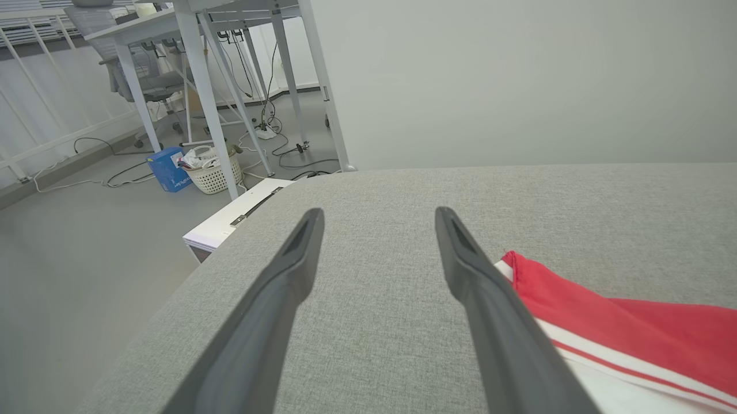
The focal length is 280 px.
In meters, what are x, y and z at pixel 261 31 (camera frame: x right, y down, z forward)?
(-0.993, -1.549, 2.573)

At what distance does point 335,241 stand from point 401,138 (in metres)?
0.428

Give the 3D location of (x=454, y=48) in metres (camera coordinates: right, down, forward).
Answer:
(0.166, -0.292, 0.540)

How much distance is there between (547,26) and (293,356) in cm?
61.7

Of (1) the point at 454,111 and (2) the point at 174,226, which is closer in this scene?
(1) the point at 454,111

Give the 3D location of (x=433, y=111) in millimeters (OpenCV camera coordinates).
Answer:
(144, -194, 626)

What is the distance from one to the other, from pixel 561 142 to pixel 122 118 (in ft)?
11.339

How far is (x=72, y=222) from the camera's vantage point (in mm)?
1569

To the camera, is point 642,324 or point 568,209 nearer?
point 642,324

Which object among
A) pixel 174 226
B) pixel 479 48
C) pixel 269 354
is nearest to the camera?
pixel 269 354

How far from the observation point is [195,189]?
60.69 inches

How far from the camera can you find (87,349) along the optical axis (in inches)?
31.17

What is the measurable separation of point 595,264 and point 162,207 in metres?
1.773

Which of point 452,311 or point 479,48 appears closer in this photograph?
point 452,311

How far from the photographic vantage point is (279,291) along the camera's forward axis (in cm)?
7.2

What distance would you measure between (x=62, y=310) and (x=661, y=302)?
1562mm

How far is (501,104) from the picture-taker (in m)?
0.571

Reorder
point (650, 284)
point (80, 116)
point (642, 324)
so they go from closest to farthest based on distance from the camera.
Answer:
point (642, 324) < point (650, 284) < point (80, 116)

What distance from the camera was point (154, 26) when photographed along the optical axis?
1086 mm

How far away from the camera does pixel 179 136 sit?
7.808ft

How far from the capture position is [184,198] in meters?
1.489

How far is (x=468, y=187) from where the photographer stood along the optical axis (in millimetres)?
373

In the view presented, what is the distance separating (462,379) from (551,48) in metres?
0.561
